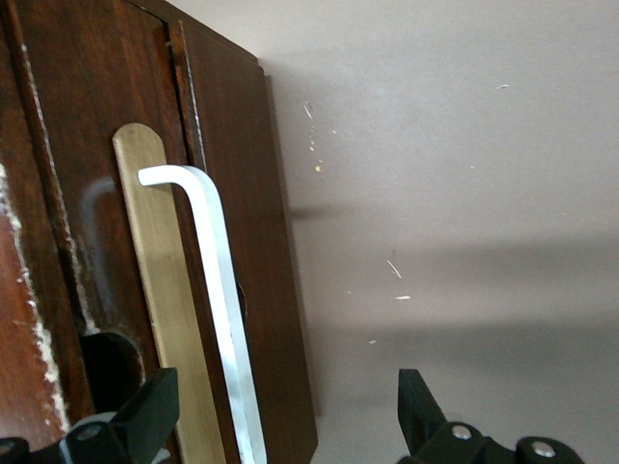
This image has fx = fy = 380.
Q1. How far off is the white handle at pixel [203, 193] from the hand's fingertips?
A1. The fingertips are 3.4 inches from the white handle at pixel [203, 193].

